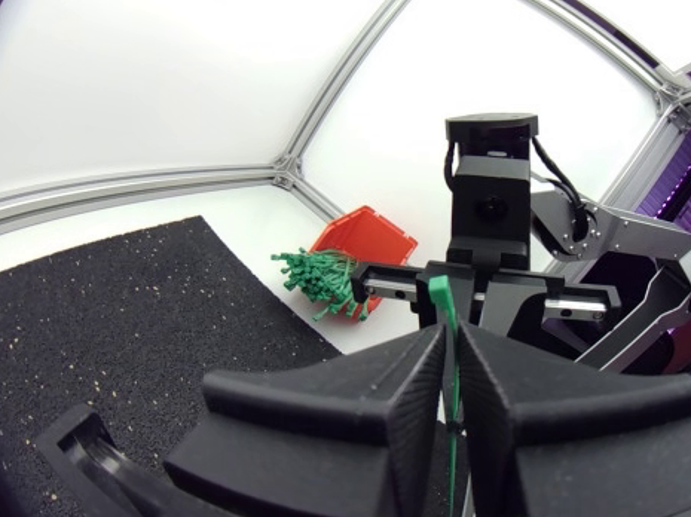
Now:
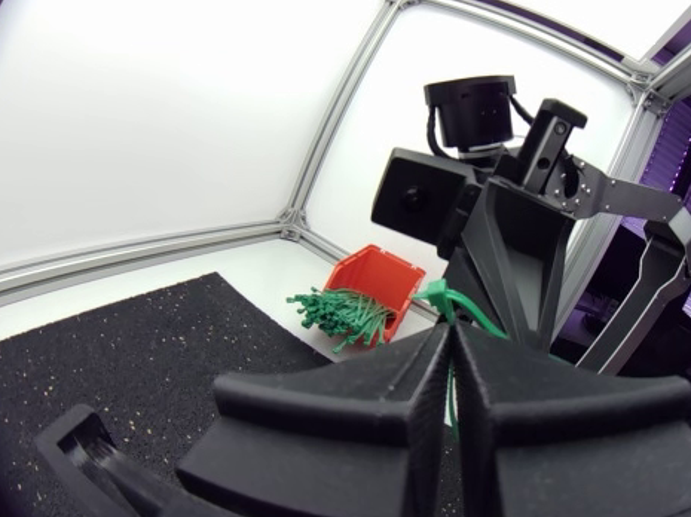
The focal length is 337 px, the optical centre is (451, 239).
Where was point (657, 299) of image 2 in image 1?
[657, 324]
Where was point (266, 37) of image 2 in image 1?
out of view
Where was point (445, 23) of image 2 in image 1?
out of view
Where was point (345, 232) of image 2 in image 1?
[340, 188]
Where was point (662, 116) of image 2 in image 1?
[684, 132]
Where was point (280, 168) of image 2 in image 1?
[282, 112]
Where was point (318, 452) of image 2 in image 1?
on the gripper
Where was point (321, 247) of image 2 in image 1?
[313, 199]
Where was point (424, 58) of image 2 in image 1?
[452, 23]
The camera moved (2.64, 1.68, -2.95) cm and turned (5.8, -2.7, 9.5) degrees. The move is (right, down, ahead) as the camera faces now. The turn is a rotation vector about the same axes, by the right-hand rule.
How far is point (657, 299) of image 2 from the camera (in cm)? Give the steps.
Match in image 1: (657, 324)
Lens distortion: too large to triangulate
Estimated depth ≈ 36.2 cm
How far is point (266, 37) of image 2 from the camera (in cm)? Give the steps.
Match in image 1: out of view, so can't triangulate
Estimated depth ≈ 48.9 cm
